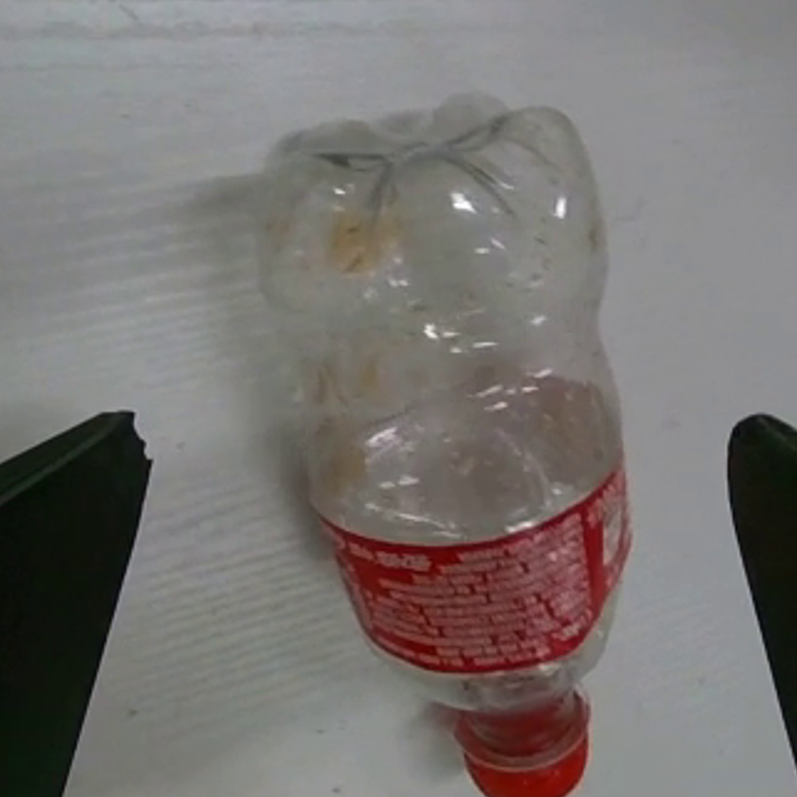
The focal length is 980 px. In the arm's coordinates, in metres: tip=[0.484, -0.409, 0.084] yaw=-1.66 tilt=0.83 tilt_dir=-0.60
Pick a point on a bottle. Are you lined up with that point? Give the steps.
Bottle: pixel (433, 249)
Going straight down, the gripper lands at: (374, 398)
Gap right in the image ≈ 0.007 m
Gap up in the image ≈ 0.027 m
Image right, in the arm's axes = (cos(yaw), sin(yaw)) = (cos(-1.66), sin(-1.66)) = (-0.089, -0.996)
Image up, in the arm's axes = (-sin(yaw), cos(yaw)) = (0.996, -0.089)
Move = gap right · image right + gap up · image up = 0.007 · (-0.089, -0.996) + 0.027 · (0.996, -0.089) = (0.026, -0.009) m
New position = tip + move = (0.484, -0.409) + (0.026, -0.009) = (0.510, -0.418) m
Length of the move = √(0.026² + (-0.009)²) = 0.028 m
Lined up (within 0.02 m)? 0.028 ≥ 0.02, so no
